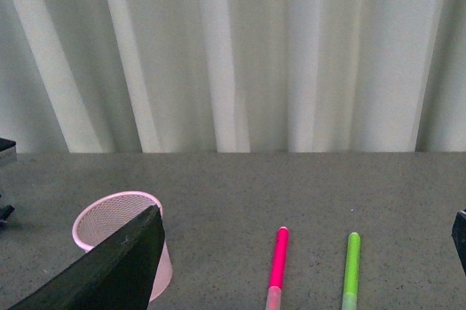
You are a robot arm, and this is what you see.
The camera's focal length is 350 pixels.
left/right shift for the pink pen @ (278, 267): 0.3 cm to the left.
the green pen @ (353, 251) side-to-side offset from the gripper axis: 9.2 cm to the right.
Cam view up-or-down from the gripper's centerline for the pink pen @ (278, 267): Down.
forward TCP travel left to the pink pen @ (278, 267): 21.3 cm.
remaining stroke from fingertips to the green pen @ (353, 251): 23.6 cm.
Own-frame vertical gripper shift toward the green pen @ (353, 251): Down.
